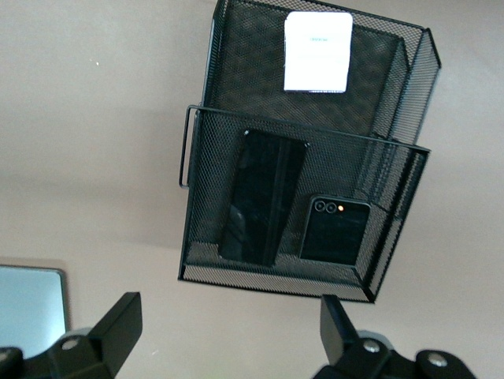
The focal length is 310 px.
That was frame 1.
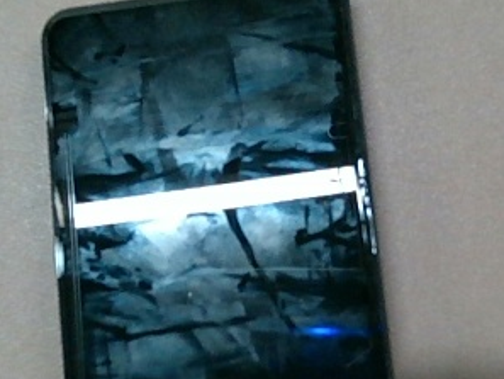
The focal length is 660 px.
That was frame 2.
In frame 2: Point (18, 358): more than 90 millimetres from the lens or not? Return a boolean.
true
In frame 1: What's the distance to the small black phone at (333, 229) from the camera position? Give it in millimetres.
~361 millimetres
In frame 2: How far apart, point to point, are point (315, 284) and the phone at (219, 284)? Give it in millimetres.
~21 millimetres
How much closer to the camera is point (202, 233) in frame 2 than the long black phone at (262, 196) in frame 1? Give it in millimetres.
199 millimetres
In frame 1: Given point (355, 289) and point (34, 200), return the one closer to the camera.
point (355, 289)
